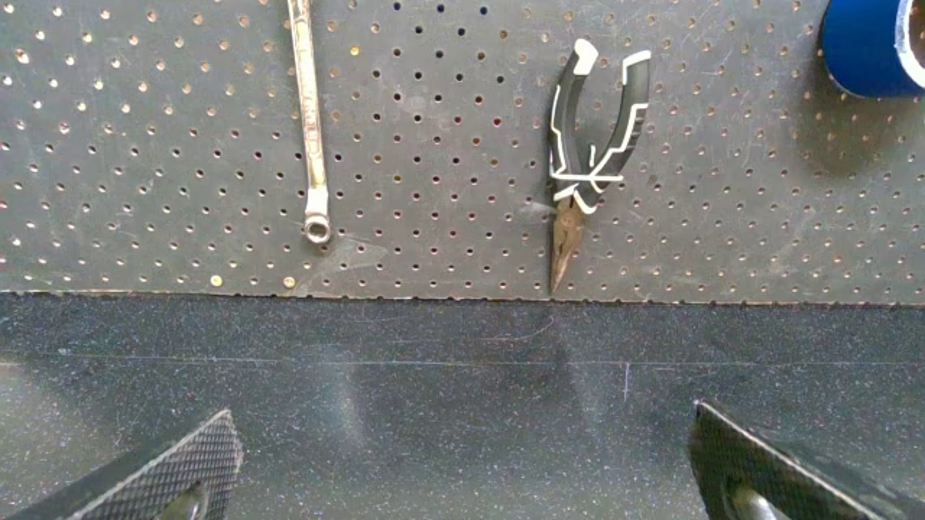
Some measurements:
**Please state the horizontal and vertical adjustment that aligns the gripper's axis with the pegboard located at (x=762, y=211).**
The in-plane displacement from the gripper axis to the pegboard located at (x=762, y=211) amounts to 20.9 cm to the right and 4.5 cm down.

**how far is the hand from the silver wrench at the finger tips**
The gap is 25.3 cm.

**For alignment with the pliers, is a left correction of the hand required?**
no

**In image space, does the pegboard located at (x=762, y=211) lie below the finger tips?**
No.

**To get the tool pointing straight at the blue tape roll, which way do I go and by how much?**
You'd go 22.6 cm to the right and 7.0 cm up.

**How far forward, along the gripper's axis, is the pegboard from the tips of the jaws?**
That'd be 26.3 cm.

